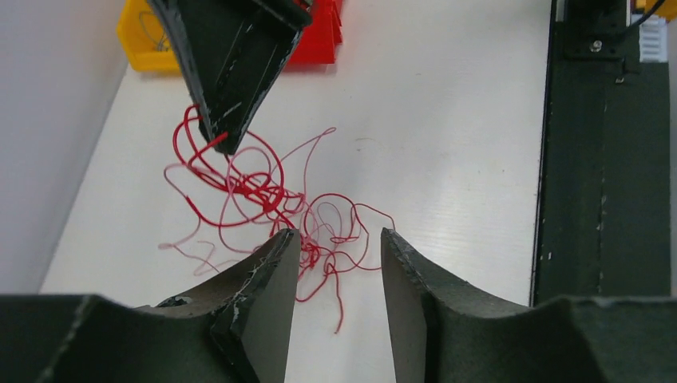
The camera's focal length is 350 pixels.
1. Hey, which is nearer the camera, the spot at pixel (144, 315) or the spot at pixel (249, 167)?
spot at pixel (144, 315)
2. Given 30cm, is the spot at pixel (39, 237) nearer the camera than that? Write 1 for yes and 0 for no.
0
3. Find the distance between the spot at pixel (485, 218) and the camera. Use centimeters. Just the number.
42.4
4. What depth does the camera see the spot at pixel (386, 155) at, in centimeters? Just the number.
47.5
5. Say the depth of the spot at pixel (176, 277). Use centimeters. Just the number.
49.7
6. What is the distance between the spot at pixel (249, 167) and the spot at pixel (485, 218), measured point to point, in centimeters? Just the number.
33.7
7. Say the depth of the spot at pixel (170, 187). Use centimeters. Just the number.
54.1
